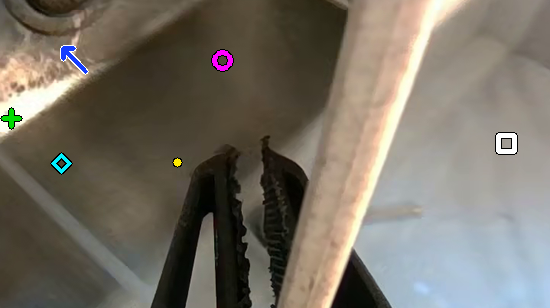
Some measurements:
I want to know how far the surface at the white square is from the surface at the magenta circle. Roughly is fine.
13 inches.
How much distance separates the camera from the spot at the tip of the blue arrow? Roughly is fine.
18 inches.
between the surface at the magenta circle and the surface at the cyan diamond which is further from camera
The surface at the magenta circle.
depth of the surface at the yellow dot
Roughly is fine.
18 inches.
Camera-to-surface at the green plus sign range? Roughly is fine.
17 inches.
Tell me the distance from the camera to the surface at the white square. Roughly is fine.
24 inches.
